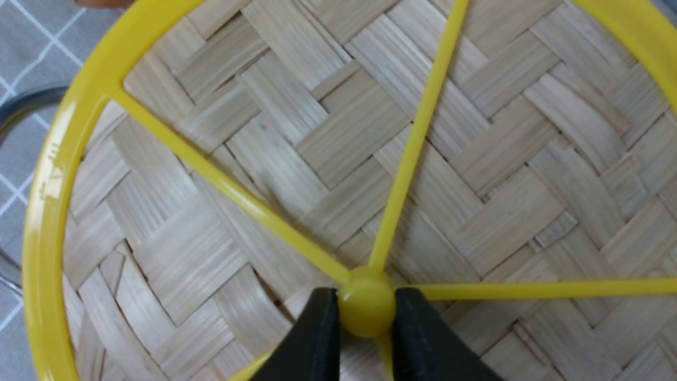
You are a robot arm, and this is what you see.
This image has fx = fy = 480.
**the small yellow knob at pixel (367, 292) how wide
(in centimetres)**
1.3cm

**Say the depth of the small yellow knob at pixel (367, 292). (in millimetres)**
107mm

